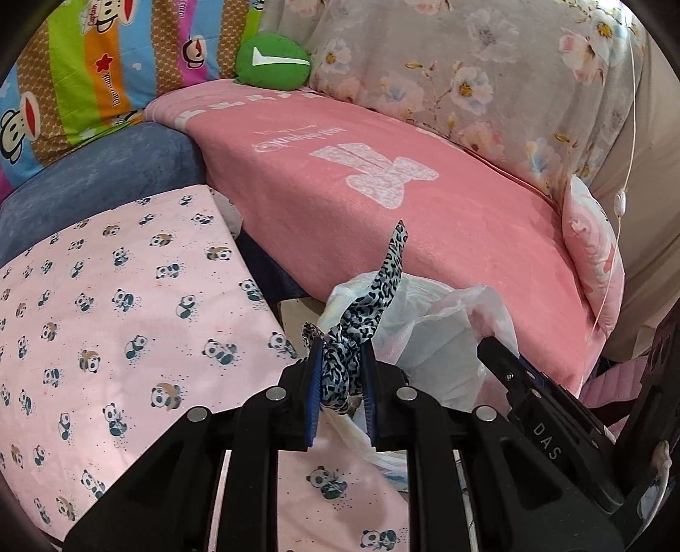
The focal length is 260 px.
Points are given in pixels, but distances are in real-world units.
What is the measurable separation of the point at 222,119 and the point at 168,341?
0.609 metres

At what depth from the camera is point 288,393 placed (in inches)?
3.01

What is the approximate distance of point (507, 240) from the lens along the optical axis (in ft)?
1.488

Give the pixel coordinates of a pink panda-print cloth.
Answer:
(106,297)

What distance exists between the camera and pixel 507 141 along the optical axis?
68.0 centimetres

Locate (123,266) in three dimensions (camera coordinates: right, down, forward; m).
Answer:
(-0.300, -0.013, 0.269)

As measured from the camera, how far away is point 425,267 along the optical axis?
1.241ft

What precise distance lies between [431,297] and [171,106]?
97.9 cm

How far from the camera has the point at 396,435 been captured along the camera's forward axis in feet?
0.211

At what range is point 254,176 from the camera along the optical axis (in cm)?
48.9

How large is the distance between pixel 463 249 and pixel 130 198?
776 millimetres

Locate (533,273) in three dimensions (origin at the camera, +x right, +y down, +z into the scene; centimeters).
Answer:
(36.9, -0.5, 40.4)

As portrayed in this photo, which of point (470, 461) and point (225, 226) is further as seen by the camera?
point (225, 226)

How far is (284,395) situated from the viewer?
0.246ft

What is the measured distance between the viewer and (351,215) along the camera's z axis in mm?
410

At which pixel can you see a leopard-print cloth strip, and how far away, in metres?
(374, 293), 0.126 metres

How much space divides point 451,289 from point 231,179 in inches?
20.68

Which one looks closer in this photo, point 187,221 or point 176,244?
point 176,244

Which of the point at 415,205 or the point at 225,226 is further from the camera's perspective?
the point at 415,205
